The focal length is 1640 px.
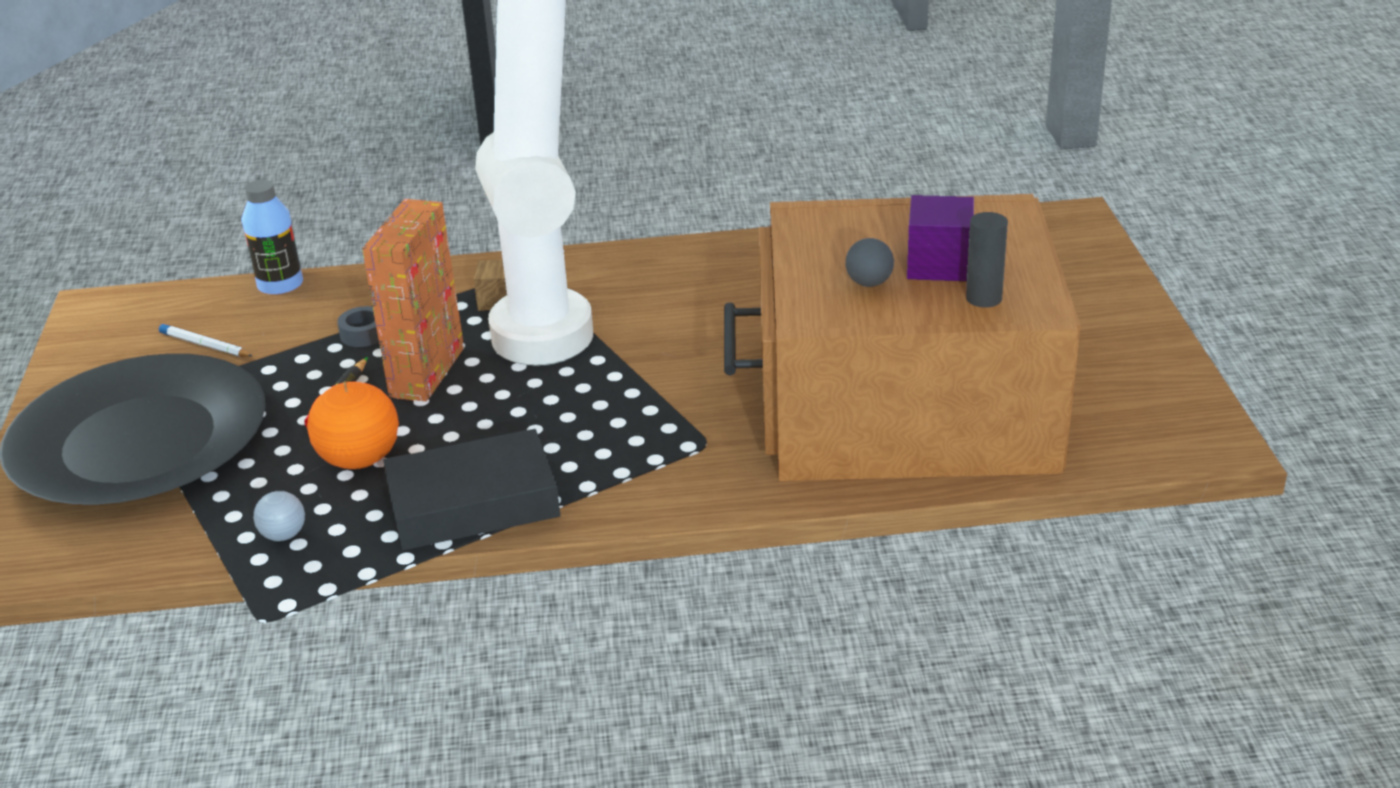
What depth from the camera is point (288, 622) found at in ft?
7.95

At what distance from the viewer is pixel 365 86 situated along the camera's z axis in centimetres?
401.7

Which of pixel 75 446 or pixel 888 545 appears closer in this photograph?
pixel 75 446

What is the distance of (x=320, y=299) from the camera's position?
1.76m

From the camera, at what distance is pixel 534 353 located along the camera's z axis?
1622 mm

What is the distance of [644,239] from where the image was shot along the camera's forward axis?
184.2cm

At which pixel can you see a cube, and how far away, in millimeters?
(489, 283), 1707 millimeters

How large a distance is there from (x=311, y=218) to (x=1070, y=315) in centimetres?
238.2

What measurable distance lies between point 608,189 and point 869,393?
2174 millimetres

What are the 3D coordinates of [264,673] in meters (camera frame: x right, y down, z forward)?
(-0.621, 0.399, 2.337)

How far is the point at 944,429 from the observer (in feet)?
4.70

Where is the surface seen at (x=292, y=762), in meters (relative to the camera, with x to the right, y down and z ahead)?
(-0.546, 0.494, 2.194)

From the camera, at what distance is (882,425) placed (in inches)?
56.39

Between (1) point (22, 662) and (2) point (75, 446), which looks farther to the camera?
(1) point (22, 662)

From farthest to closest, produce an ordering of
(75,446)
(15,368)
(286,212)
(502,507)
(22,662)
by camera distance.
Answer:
(15,368)
(22,662)
(286,212)
(75,446)
(502,507)

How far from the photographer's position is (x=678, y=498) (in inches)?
57.24

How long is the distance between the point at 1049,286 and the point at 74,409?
0.93 m

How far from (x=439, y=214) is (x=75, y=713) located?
44.66 inches
